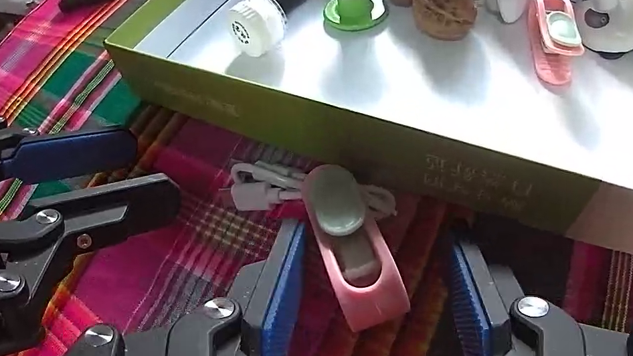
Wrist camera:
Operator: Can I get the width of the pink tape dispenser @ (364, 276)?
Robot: 1.7 cm
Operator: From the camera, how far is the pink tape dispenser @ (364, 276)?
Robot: 10.5 cm
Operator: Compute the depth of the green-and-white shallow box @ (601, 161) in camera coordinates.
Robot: 14.0 cm
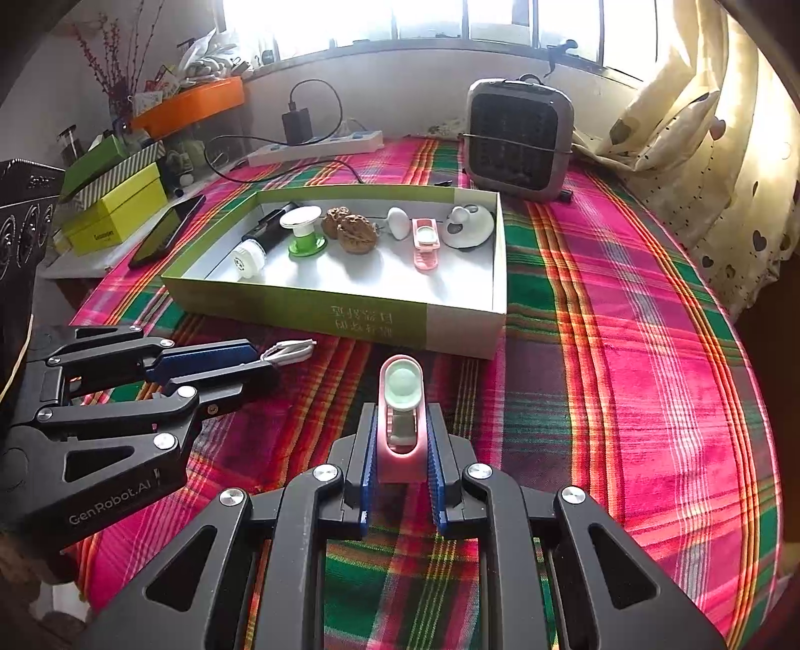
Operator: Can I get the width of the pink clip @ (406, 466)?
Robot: 1.7 cm
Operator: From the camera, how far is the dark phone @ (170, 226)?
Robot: 31.7 cm
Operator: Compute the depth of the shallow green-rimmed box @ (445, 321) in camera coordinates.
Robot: 14.8 cm
